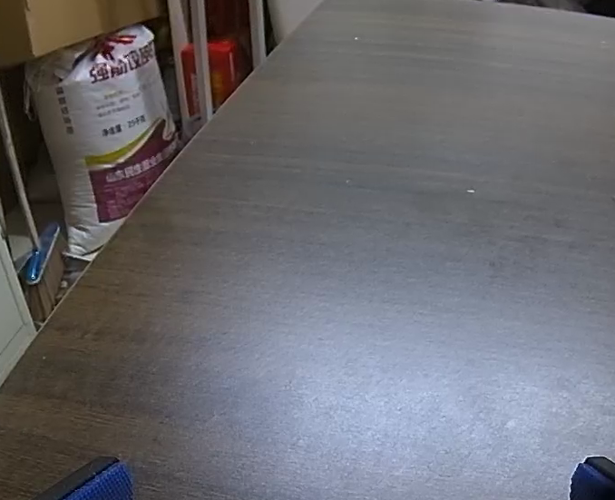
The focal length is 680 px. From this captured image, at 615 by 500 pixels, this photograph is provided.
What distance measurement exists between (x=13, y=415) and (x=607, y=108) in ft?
1.07

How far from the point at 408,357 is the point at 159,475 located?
77mm

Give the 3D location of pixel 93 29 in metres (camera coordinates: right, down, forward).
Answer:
(-0.486, -0.503, 1.429)

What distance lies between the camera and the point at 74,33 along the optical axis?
136.1 cm

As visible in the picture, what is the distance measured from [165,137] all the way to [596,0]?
1.15 meters

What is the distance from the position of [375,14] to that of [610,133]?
9.66 inches

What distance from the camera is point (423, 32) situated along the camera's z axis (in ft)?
1.51

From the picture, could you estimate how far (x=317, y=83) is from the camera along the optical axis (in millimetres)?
374

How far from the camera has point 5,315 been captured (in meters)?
1.19

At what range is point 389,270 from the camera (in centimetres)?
22.4

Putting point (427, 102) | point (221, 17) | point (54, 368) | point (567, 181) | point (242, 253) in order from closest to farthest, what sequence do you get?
point (54, 368) < point (242, 253) < point (567, 181) < point (427, 102) < point (221, 17)

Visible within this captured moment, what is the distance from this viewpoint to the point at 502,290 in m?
0.21

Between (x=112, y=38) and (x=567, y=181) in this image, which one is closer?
(x=567, y=181)

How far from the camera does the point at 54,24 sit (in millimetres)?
1296

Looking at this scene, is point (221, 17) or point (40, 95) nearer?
point (40, 95)

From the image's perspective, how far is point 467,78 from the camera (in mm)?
379

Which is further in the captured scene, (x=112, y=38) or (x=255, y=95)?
(x=112, y=38)

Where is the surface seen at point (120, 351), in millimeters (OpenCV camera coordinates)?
(-57, 30, 197)

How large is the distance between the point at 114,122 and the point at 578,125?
1317 mm

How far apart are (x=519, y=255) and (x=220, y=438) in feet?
0.40

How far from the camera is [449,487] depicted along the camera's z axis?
0.496ft

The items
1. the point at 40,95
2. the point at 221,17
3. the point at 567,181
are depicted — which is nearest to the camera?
the point at 567,181

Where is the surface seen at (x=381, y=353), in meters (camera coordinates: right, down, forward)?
(0.021, 0.029, 0.192)
